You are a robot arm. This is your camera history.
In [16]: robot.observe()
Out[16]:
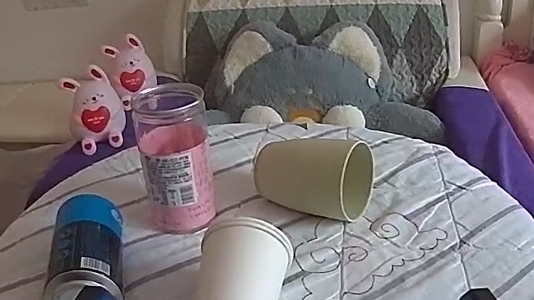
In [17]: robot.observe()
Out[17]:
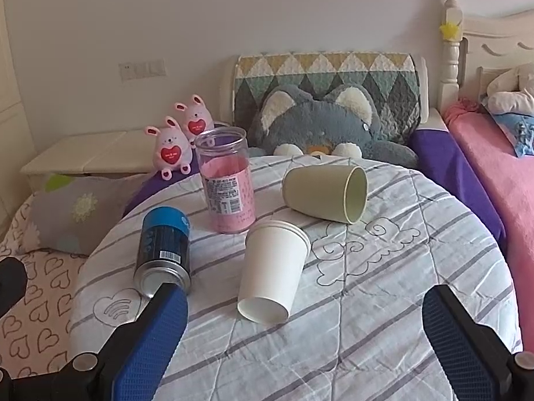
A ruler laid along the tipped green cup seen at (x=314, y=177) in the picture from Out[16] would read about 123 millimetres.
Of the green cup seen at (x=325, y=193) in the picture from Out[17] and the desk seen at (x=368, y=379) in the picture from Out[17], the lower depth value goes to the desk.
